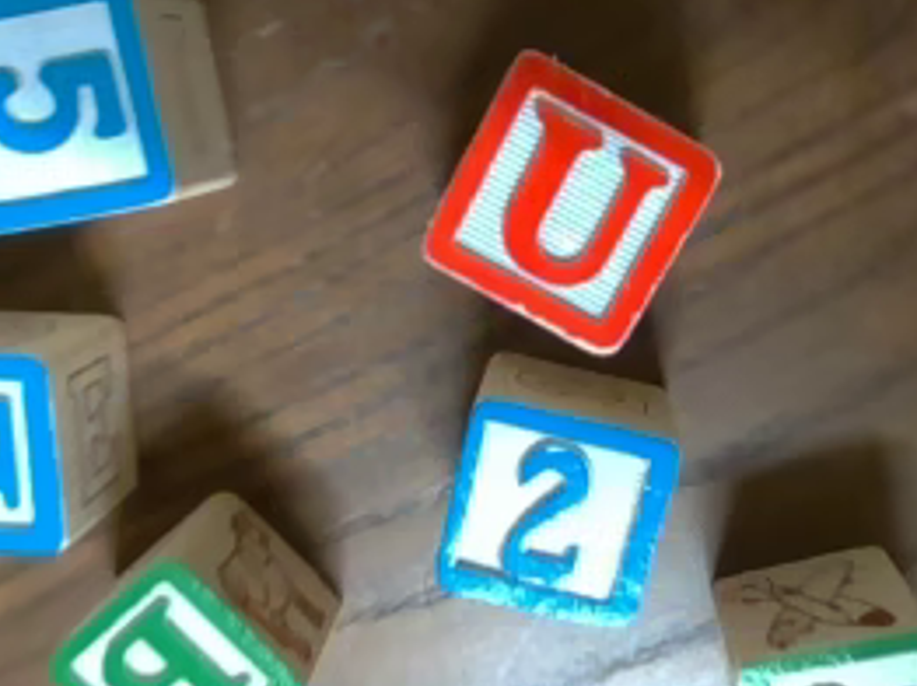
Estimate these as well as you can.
As the crow flies, the cube at (64, 54) to the block at (582, 187) is 2.7in.
In this image, the depth of the block at (582, 187) is roughly 5.8in.
From the image, the width of the block at (582, 187) is estimated at 1.2in.
